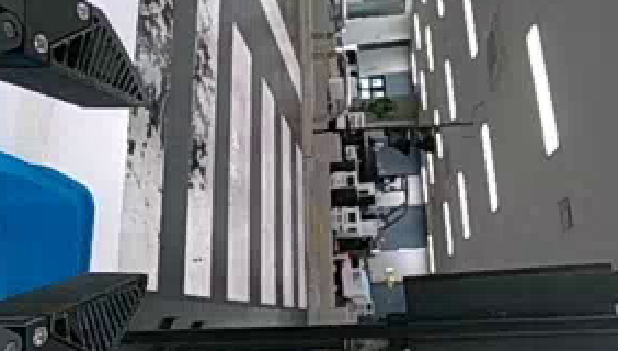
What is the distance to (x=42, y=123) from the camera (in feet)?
1.653

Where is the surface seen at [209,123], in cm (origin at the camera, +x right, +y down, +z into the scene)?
(-66.7, -34.4, 318.7)

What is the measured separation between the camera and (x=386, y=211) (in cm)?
707.9

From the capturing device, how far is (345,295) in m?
7.099

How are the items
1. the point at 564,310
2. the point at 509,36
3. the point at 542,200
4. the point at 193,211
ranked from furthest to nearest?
1. the point at 509,36
2. the point at 542,200
3. the point at 193,211
4. the point at 564,310

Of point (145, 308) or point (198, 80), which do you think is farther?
point (198, 80)

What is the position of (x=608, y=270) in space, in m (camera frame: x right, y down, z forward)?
(0.996, 0.318, 1.579)

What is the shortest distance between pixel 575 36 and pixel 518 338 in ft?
10.085

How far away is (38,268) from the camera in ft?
1.406

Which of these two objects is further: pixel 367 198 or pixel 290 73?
pixel 367 198

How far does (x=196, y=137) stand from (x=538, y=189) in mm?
3167

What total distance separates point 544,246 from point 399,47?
3797 mm

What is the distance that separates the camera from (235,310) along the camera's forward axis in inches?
135.14

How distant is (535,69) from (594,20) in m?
0.856

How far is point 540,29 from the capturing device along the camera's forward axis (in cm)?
433.7

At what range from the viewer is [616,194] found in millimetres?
3219

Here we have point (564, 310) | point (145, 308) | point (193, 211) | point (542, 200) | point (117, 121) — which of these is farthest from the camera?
point (542, 200)

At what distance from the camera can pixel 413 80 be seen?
6.900 meters

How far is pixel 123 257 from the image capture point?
203.3 cm

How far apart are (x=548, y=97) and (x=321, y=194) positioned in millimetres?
3329

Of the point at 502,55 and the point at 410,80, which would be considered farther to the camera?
the point at 410,80

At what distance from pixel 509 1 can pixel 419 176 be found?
9.201 ft

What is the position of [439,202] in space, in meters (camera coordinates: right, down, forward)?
(1.860, 0.394, 6.815)
